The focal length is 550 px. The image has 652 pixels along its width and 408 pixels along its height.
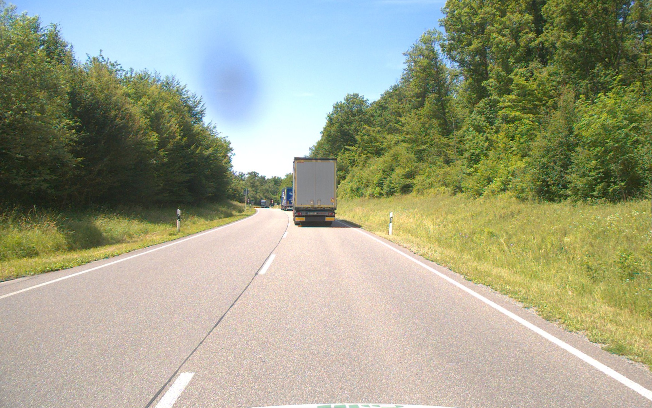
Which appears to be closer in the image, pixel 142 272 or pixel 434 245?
pixel 142 272

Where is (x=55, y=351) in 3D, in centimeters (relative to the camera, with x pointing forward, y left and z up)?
(558, 281, -146)

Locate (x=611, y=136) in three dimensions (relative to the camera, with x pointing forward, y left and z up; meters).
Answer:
(18.97, -9.69, 2.11)

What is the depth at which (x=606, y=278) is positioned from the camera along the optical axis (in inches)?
455

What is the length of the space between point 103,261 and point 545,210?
16105mm

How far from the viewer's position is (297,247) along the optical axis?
60.2 ft

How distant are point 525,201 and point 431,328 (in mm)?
21266

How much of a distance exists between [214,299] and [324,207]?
77.4 feet

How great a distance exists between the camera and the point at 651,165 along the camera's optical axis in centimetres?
1887

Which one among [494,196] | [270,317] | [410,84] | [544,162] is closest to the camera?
[270,317]

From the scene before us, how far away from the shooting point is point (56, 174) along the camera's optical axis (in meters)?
26.1

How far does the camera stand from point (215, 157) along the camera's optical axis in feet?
247

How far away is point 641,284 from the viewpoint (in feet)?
33.6

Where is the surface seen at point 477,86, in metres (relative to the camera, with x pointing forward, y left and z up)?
(47.31, -12.59, 9.38)

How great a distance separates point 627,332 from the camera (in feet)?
21.4

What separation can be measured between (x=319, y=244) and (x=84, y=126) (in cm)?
1637

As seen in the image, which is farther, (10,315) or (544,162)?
(544,162)

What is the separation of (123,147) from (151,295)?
2339cm

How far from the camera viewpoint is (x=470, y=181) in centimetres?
3434

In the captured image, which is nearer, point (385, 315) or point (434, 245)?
point (385, 315)

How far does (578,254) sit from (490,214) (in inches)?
461

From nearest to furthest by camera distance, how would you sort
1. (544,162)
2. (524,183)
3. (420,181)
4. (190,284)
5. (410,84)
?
(190,284) < (544,162) < (524,183) < (420,181) < (410,84)

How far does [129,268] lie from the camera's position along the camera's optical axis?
12342 millimetres
